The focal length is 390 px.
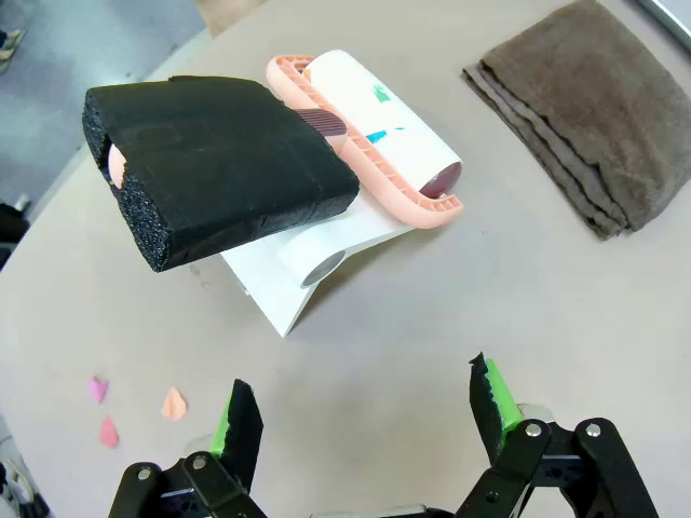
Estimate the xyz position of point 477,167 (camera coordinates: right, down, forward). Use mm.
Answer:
(82, -74, 242)

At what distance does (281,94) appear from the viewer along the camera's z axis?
18.9 centimetres

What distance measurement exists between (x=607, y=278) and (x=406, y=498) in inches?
7.72

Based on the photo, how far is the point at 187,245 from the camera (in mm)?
99

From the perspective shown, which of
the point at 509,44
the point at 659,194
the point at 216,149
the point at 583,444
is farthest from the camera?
the point at 509,44

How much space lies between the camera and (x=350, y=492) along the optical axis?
0.751ft

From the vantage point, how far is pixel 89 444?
0.26m

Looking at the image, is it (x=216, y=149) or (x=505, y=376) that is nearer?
(x=216, y=149)

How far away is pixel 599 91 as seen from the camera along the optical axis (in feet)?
0.75

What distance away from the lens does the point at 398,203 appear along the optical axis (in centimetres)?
17.4

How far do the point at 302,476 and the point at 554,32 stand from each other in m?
0.38

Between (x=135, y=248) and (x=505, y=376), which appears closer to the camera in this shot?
(x=505, y=376)

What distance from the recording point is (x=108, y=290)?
0.874ft

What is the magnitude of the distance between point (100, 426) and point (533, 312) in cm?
33.5

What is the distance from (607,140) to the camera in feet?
0.73

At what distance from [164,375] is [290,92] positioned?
20.7 cm

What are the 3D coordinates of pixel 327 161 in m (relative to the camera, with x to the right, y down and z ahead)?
(-0.010, -0.045, 0.144)

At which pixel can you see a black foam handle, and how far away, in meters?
(222, 161), 0.116 meters
